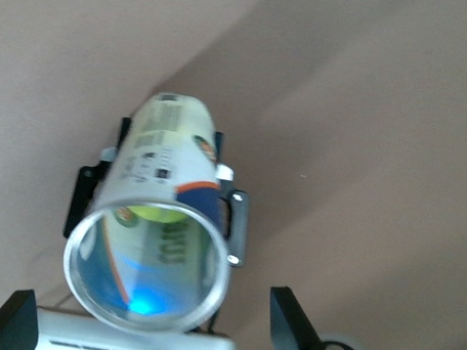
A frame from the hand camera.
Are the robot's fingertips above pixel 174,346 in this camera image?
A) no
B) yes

B

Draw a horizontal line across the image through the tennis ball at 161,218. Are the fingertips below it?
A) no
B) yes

B

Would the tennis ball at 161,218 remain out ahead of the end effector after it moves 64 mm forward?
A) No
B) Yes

B

